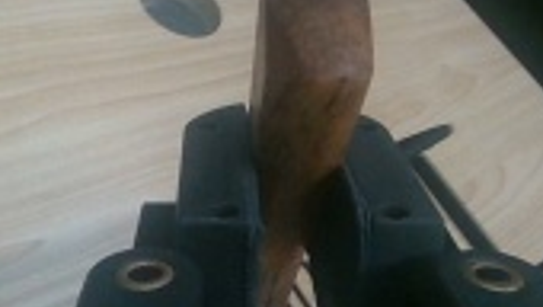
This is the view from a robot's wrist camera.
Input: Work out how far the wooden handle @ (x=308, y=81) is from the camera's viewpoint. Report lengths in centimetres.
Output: Depth: 7.9 centimetres.
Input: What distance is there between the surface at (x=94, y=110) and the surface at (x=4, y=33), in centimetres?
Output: Estimated: 5.7 centimetres.
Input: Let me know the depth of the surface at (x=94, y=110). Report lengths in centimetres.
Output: Somewhere near 31.7 centimetres.
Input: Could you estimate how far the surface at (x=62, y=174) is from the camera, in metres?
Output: 0.288 metres from the camera.
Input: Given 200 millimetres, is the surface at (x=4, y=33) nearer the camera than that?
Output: No
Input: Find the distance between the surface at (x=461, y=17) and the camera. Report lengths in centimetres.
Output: Its depth is about 52.5 centimetres.
